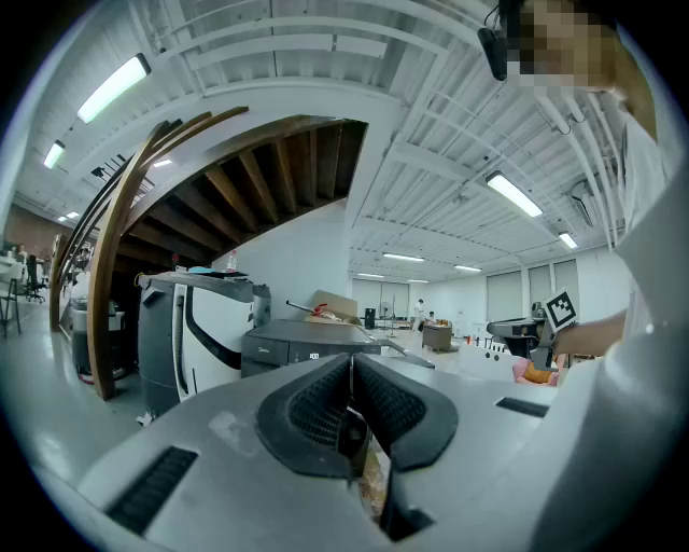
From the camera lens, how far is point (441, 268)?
478.1cm

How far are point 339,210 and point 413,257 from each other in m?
2.934

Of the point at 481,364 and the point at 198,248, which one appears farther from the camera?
the point at 481,364

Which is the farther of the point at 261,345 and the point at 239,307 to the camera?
the point at 239,307

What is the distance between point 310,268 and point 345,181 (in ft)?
3.998

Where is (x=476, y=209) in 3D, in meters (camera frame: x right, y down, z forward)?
(2.080, -1.053, 2.083)

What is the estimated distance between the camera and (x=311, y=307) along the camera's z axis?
197.0 cm

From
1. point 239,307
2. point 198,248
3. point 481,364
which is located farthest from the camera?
point 481,364

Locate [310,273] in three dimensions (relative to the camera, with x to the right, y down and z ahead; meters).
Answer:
(-0.454, -0.030, 2.060)

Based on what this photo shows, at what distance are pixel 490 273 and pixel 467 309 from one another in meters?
1.535

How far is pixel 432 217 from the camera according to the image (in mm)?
2570

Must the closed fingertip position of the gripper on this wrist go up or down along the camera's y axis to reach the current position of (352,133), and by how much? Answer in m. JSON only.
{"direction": "up", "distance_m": 1.369}

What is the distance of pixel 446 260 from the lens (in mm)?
4478

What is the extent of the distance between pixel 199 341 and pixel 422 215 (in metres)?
3.139

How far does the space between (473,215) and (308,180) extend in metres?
2.620

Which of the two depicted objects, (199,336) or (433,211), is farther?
(433,211)

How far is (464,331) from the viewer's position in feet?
15.872

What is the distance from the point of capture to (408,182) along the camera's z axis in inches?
73.83

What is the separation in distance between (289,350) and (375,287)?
535.8cm

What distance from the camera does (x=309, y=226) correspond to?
2.078 meters

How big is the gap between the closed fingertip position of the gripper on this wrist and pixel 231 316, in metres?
0.903

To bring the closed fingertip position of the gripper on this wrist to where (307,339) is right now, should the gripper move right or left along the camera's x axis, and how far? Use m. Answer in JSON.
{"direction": "left", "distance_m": 0.170}

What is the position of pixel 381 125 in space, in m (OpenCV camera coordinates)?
(0.277, -1.165, 0.982)

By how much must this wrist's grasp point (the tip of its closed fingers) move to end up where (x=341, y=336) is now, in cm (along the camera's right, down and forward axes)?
(-2.8, 24.6, 65.5)

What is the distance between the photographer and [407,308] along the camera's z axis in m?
5.883

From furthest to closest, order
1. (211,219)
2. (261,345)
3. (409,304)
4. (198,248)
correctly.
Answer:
(409,304), (198,248), (211,219), (261,345)

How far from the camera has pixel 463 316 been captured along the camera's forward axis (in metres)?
4.981
